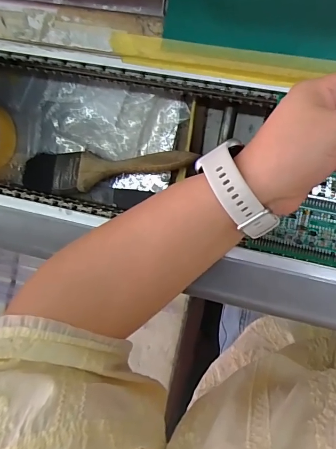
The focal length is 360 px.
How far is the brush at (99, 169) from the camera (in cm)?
39.7
